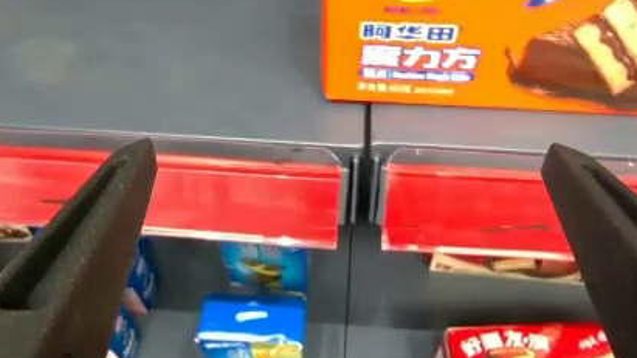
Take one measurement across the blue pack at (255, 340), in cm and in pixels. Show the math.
Physical size ≈ 10.1 cm
Edge pixels: (196, 339), (304, 342)
Apparent size = √((304 − 196)² + (342 − 339)²) = 108 px
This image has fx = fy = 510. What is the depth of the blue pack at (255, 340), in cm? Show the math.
Distance = focal length × physical size / apparent size = 510 × 10.1 / 108 = 47.7 cm
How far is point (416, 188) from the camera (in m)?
0.21
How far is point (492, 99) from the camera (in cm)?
22.7
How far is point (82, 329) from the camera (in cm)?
8.3
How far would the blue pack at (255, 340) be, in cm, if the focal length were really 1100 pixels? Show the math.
Distance = focal length × physical size / apparent size = 1100 × 10.1 / 108 = 102.9 cm
